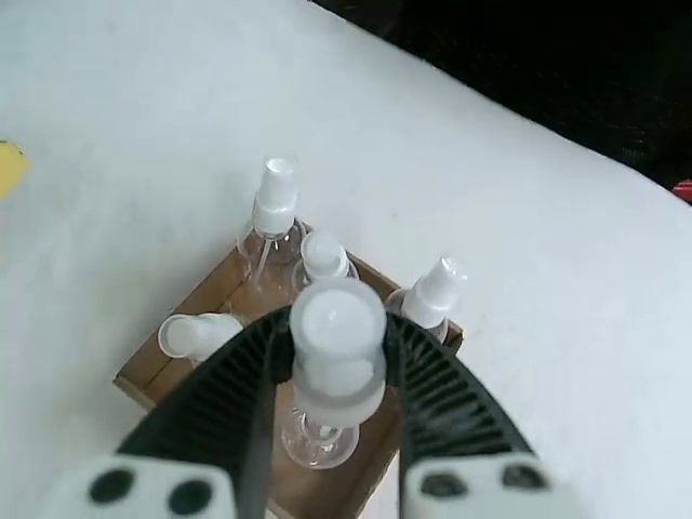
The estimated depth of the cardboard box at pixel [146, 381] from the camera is 31.4 cm.
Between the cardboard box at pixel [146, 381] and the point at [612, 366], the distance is 34.0 cm.
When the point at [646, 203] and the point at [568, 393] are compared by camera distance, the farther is the point at [646, 203].
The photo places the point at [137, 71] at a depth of 45.5 cm.
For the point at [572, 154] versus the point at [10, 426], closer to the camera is the point at [10, 426].
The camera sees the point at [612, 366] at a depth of 38.1 cm.
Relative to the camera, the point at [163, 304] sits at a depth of 35.6 cm.
